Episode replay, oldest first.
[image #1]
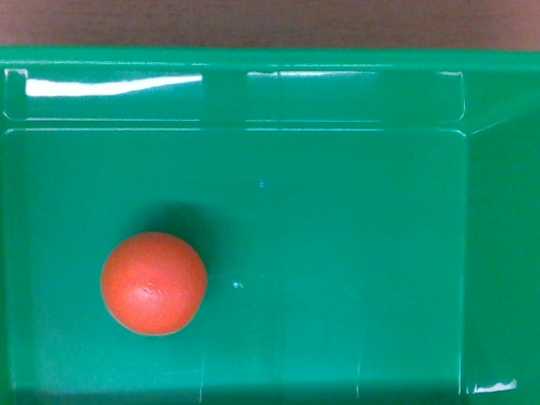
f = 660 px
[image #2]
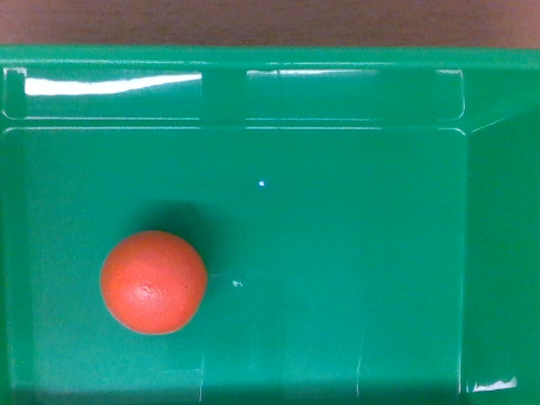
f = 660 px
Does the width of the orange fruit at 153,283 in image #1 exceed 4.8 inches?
Nope.
